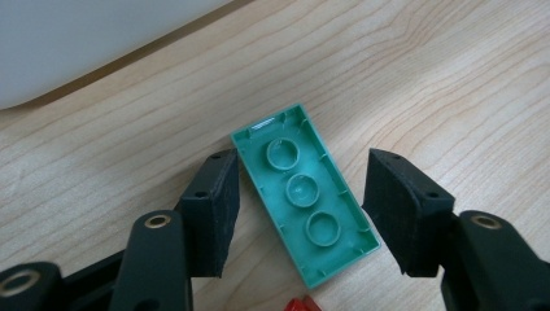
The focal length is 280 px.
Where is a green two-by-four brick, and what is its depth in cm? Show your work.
Location: (305, 195)
Edge pixels: (265, 118), (344, 267)
Apparent span = √((344 - 265)² + (267 - 118)²) = 169 px
Real span ≈ 6.3 cm
Depth = focal length · real span / apparent span = 280 · 6.3 / 169 = 10.4 cm
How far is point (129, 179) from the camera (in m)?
0.115
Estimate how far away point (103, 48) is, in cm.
10.6
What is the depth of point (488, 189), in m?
0.129
